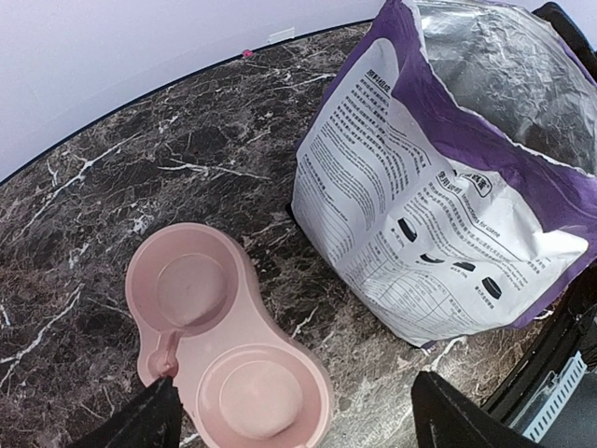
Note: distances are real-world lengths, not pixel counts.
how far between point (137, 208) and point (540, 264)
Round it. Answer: About 45 centimeters apart.
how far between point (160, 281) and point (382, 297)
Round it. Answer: About 26 centimeters apart.
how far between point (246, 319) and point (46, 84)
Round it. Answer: About 49 centimeters apart.
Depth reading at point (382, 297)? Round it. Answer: Point (382, 297) sits about 26 centimeters away.
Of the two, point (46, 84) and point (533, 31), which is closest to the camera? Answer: Closer: point (533, 31)
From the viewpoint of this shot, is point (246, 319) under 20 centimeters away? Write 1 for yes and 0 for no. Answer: 0
